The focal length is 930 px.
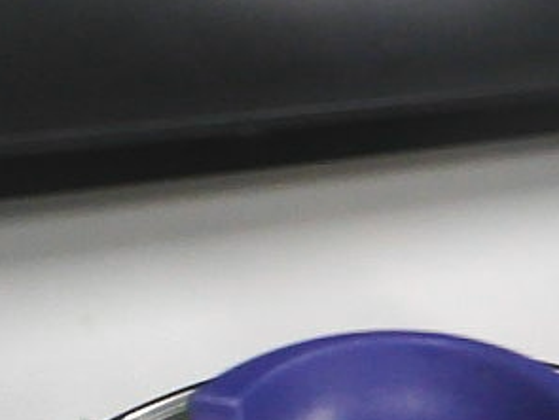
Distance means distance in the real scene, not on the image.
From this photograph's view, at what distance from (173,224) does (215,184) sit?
26mm

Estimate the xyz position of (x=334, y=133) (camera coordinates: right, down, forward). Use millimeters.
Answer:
(21, -30, 360)

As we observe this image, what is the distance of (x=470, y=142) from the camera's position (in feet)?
1.258

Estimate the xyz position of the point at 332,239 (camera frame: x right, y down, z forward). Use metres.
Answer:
(0.026, 0.014, 0.447)

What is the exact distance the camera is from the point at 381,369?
0.118m

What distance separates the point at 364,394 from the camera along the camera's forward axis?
116 millimetres

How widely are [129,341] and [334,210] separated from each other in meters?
0.112

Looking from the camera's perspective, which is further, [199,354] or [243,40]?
[199,354]

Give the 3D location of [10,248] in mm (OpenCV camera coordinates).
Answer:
(-112, 16, 407)

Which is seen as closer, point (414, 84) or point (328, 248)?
point (414, 84)

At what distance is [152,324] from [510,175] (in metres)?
0.191

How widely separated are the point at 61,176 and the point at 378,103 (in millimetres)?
121

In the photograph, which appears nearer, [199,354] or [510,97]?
[510,97]

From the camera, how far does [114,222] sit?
0.416 metres

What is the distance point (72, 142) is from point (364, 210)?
16.3 cm

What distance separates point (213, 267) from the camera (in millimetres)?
435

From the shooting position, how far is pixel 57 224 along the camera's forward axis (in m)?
0.410

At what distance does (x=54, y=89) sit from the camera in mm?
340

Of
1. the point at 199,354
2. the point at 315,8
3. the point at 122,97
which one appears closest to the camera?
the point at 122,97

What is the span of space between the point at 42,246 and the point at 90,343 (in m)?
0.050

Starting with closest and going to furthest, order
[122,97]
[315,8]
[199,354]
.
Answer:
1. [122,97]
2. [315,8]
3. [199,354]

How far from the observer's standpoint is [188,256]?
43.0cm

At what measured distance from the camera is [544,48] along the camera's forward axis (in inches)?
15.66
